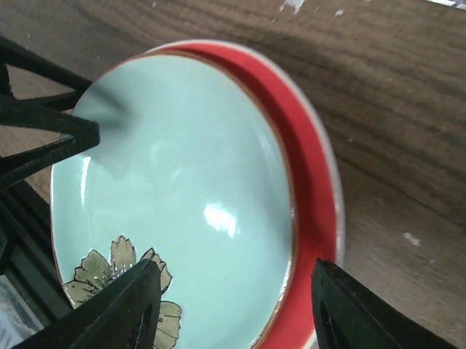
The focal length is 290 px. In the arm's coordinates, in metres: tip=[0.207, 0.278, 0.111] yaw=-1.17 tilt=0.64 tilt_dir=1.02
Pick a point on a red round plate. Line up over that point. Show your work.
Red round plate: at (319, 212)
Going straight down, the gripper lands at: (275, 251)
Gap right in the image ≈ 0.022 m
Gap up in the image ≈ 0.020 m
Image right, in the arm's axes = (cos(yaw), sin(yaw)) = (cos(-1.17), sin(-1.17)) = (0.390, -0.921)
Image up, in the arm's axes = (-sin(yaw), cos(yaw)) = (0.921, 0.390)
Move = gap right × image right + gap up × image up = 0.022 × (0.390, -0.921) + 0.020 × (0.921, 0.390) = (0.027, -0.012) m
New position = tip + move = (0.207, 0.278) + (0.027, -0.012) = (0.234, 0.266) m
Distance to move = √(0.027² + (-0.012)²) = 0.030 m
Lined up to begin with (within 0.02 m)? 0.030 ≥ 0.02, so no
